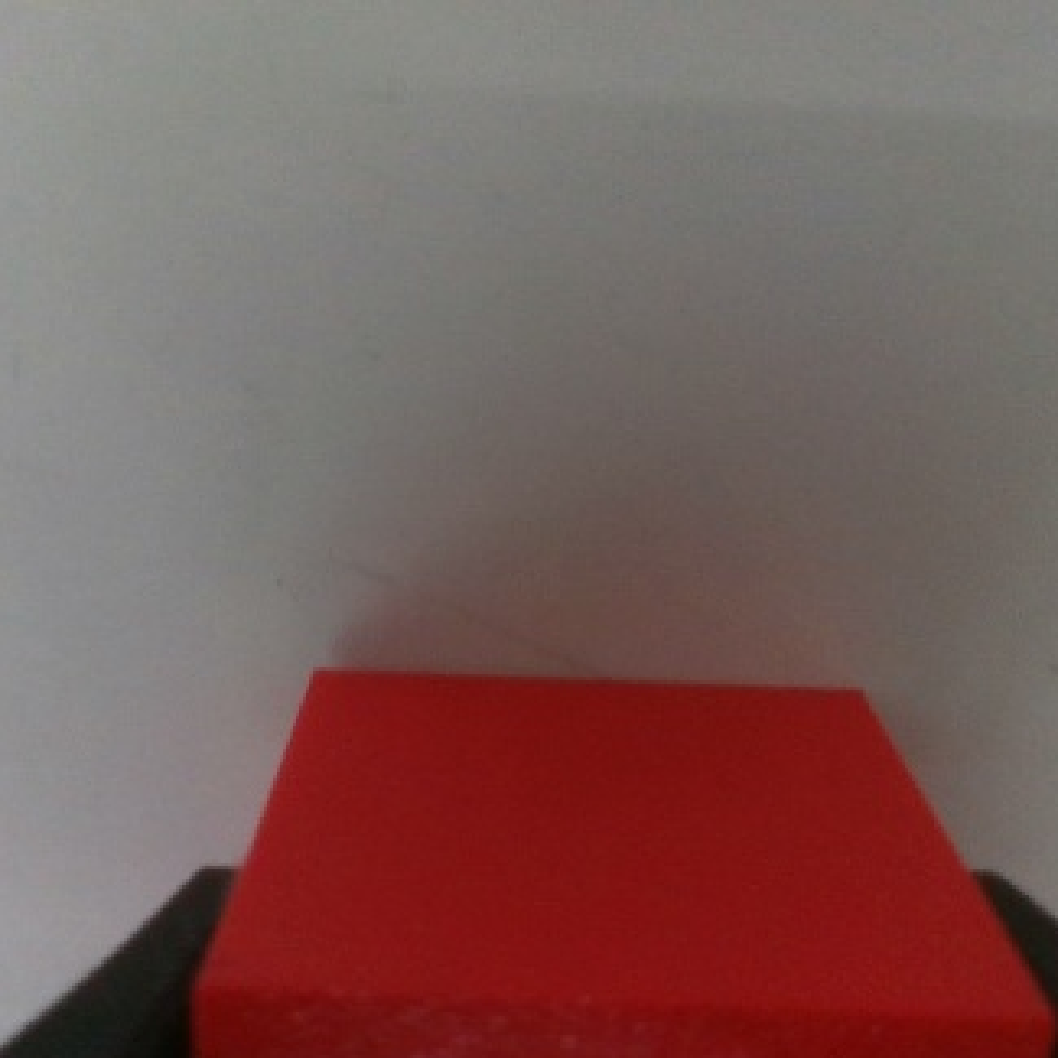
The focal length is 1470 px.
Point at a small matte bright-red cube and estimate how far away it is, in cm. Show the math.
Position in the image: (613, 945)
Endpoints: (222, 921), (994, 921)
Span in pixels = 994 - 222 = 772 px
Real span ≈ 5.0 cm
Distance from the camera = focal length * real span / span in pixels = 1470 * 5.0 / 772 = 9.5 cm
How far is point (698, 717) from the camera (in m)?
0.12
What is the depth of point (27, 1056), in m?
0.09
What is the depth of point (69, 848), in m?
0.13
